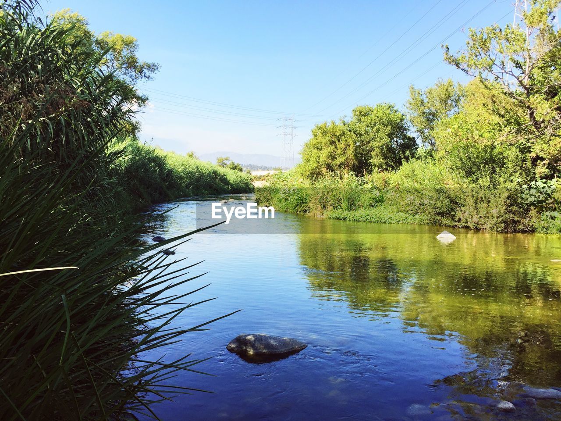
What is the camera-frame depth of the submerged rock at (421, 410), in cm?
380.9
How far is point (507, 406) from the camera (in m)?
3.77
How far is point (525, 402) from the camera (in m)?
3.89
